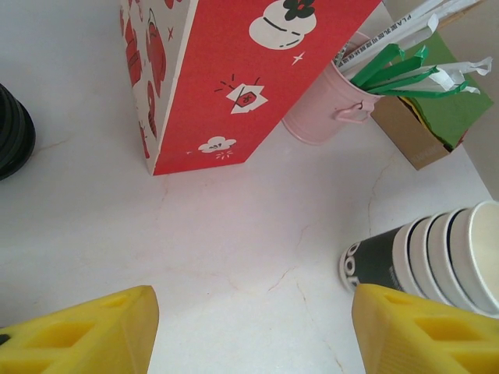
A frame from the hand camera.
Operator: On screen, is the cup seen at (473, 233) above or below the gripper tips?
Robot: above
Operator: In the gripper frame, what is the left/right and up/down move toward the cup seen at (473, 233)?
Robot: 0.171 metres to the right; 0.063 metres down
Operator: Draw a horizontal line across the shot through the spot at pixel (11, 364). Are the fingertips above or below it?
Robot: above
